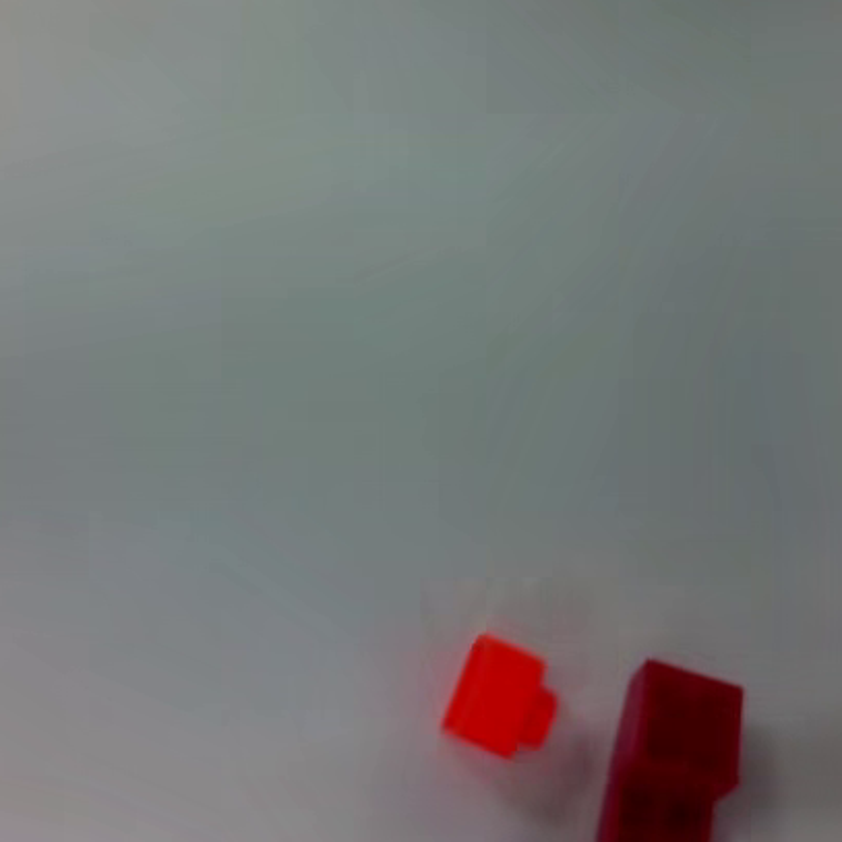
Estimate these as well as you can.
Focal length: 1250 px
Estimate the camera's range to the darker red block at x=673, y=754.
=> 19.8 cm
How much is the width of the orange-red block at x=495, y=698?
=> 1.6 cm
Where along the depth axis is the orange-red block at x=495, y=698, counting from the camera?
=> 19.9 cm
